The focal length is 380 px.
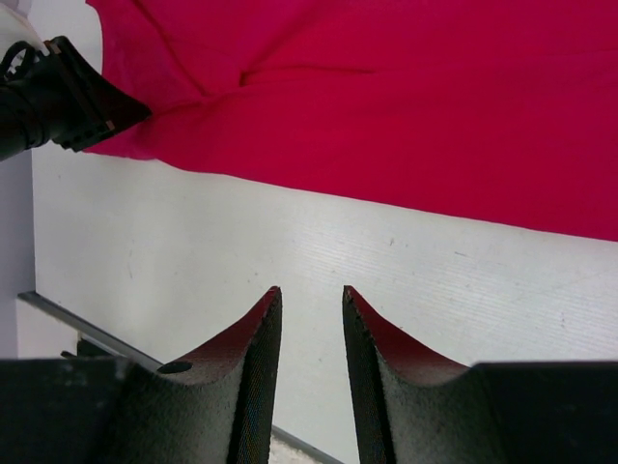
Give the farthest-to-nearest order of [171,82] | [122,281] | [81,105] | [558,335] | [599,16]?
[122,281] > [171,82] > [81,105] > [558,335] > [599,16]

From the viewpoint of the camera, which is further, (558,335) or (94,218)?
(94,218)

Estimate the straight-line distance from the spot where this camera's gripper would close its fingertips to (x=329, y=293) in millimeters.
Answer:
261

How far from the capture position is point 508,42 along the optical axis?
291 millimetres

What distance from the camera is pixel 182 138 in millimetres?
456

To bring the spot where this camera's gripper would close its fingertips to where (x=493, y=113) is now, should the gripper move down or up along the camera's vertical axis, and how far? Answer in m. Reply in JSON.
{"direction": "up", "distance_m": 0.118}

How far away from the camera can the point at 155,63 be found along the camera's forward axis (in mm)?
450

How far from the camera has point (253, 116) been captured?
16.07 inches

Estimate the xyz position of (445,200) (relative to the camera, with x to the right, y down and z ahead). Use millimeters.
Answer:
(114, -33, 335)

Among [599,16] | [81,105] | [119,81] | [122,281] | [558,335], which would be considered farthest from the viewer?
[122,281]

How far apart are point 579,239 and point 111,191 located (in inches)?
22.40

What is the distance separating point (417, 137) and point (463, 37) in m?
0.086

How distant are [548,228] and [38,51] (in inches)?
18.52

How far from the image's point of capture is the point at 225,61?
1.350 ft

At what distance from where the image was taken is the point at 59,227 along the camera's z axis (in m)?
0.627

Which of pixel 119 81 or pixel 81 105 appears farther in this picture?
pixel 119 81

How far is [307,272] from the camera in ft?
1.360

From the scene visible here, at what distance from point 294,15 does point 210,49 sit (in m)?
0.110

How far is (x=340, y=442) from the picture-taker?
431mm

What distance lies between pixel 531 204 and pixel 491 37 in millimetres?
136

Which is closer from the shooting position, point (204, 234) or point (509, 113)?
point (509, 113)

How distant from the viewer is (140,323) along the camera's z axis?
22.24 inches

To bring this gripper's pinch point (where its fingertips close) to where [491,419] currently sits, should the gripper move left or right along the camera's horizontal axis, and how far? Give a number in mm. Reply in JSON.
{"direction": "right", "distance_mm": 17}

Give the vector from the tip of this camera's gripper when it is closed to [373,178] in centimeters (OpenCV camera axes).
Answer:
(5.5, -7.5, 21.2)

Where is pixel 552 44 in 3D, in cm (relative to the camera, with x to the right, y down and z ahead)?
(17.6, -14.4, 27.9)

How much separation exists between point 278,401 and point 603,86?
444 millimetres

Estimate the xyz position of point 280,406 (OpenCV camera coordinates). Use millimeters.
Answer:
(-44, 206, 464)
